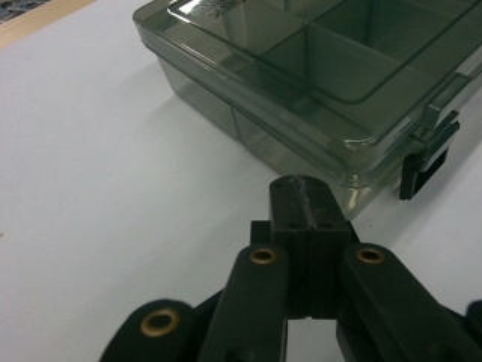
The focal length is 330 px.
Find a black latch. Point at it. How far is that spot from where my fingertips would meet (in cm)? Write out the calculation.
Where the fingertips would meet: pixel (297, 202), depth ≈ 11.4 cm
Black latch: pixel (420, 163), depth ≈ 11.4 cm
Forward = object depth − fingertip depth = 11.4 − 11.4 = 0.0 cm
Right of the fingertips ≈ 4.4 cm
Down from the fingertips ≈ -1.3 cm
Distance = √(forward² + right² + down²) = √(0.0² + 4.4² + (-1.3)²) = 4.6 cm
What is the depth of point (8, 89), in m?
0.212
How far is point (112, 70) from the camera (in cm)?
21.2
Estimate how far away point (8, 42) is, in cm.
28.4
